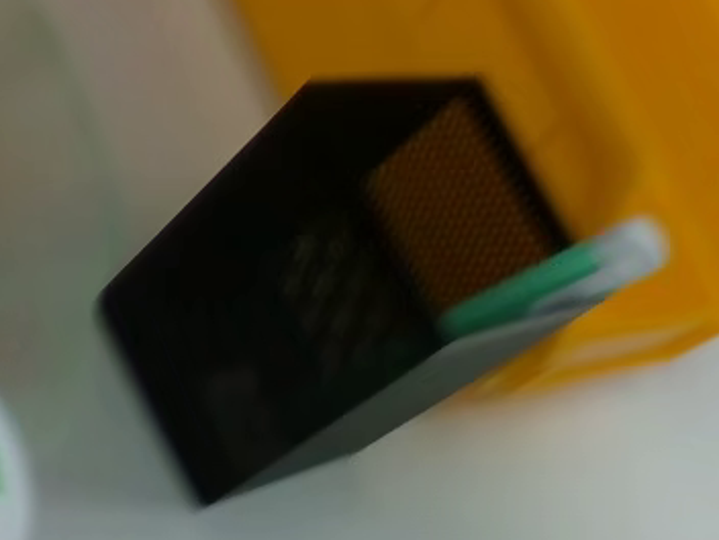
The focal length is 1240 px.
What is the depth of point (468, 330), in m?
0.321
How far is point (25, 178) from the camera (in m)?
0.365
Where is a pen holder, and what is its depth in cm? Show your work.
Location: (280, 338)
Edge pixels: (138, 380), (522, 158)
Apparent span = sqrt((522 - 138)**2 + (380 - 158)**2) = 444 px
Real span ~ 12.4 cm
Depth = focal length * real span / apparent span = 1240 * 12.4 / 444 = 34.6 cm
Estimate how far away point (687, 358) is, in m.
0.543
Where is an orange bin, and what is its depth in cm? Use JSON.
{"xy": [675, 60], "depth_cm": 47.9}
